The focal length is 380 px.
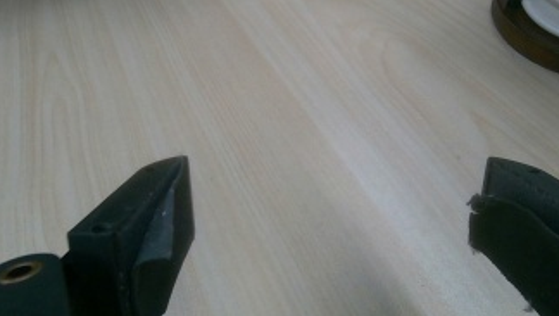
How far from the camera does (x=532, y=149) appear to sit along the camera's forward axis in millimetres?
165

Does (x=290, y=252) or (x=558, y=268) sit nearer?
(x=558, y=268)

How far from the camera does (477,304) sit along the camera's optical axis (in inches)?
5.33

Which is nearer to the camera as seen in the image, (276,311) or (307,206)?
(276,311)

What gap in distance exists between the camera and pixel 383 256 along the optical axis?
0.495ft

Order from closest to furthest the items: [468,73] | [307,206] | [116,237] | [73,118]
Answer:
1. [116,237]
2. [307,206]
3. [468,73]
4. [73,118]

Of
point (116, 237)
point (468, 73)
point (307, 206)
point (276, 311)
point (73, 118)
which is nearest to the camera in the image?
point (116, 237)

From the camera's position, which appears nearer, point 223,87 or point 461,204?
point 461,204

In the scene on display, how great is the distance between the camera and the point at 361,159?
177 millimetres

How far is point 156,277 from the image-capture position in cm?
7.3

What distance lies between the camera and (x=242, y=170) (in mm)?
185

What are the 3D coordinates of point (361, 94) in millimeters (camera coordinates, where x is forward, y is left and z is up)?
(200, -44, 34)

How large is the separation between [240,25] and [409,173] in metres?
0.151

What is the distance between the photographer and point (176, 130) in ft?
0.677

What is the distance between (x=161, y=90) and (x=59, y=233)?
9.4cm

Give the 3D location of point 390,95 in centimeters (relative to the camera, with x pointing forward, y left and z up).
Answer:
(19.6, -5.9, 3.3)

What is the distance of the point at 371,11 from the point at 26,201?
22.4 centimetres

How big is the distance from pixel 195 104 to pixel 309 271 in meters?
0.115

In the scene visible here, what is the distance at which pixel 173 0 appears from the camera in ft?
0.914

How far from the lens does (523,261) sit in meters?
0.077

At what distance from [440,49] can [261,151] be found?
119 mm

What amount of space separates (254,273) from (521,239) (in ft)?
0.344

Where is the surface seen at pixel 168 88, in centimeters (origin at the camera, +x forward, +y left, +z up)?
(22.6, 6.6, 4.1)
